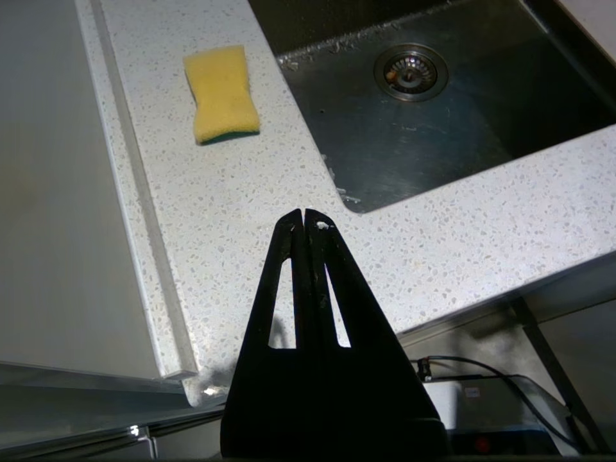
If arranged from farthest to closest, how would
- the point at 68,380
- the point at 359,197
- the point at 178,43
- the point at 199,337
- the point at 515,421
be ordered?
the point at 515,421 > the point at 359,197 > the point at 178,43 > the point at 199,337 > the point at 68,380

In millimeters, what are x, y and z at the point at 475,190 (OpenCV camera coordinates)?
(143, -34, 370)

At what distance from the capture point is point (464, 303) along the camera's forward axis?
33.4cm

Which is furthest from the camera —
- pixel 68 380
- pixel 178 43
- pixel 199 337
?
pixel 178 43

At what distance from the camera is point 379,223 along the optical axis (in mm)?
358

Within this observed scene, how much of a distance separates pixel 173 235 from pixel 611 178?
1.236 ft

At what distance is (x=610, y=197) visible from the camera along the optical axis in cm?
36.9

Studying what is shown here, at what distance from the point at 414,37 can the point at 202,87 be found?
0.499 metres

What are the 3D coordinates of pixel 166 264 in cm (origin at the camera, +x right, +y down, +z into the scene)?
(-11.7, 2.7, 33.5)

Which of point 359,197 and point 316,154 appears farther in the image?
point 359,197

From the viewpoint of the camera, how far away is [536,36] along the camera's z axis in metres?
0.736

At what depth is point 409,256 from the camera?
347 mm

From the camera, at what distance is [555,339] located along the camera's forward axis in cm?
105.2

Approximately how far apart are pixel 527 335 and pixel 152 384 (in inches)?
45.39

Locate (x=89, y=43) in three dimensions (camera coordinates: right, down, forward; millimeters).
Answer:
(-204, -176, 374)

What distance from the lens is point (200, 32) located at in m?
0.437

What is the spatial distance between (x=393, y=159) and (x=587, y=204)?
319mm

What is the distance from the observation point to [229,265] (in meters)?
0.342

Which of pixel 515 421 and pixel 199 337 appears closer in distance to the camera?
pixel 199 337

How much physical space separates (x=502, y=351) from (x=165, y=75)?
1101 millimetres

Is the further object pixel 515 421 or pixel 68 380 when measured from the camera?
pixel 515 421

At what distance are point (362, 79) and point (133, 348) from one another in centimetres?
60.5

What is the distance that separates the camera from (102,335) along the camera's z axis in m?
0.207
